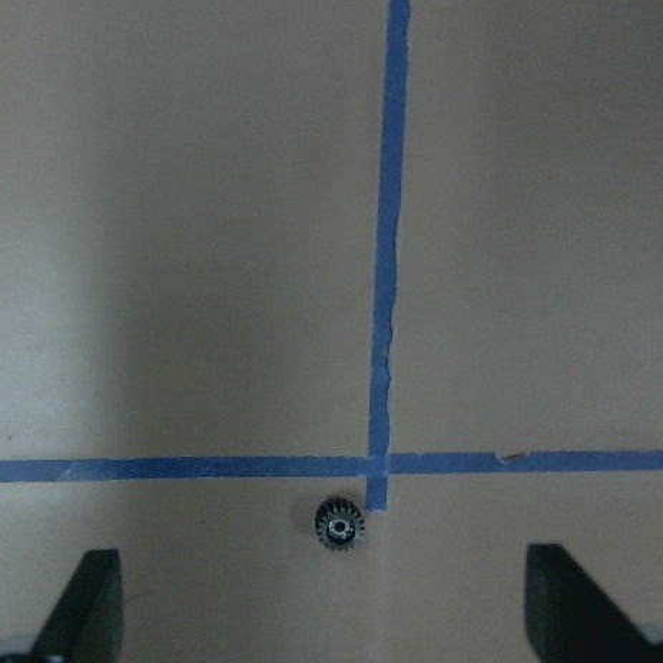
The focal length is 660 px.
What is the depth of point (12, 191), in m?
0.279
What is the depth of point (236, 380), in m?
0.295
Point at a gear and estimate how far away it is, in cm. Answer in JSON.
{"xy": [338, 519], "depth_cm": 29.8}
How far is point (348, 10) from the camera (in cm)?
27.7
